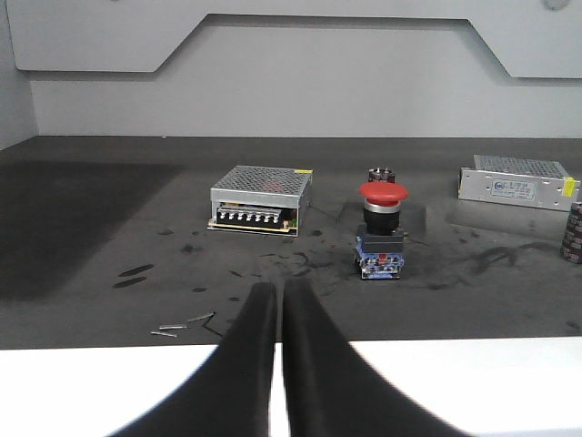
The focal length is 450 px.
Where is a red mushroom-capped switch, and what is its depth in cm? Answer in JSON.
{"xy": [380, 193], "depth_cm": 35.5}
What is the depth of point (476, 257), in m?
0.419
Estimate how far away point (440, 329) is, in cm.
31.0
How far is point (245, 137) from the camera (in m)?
0.948
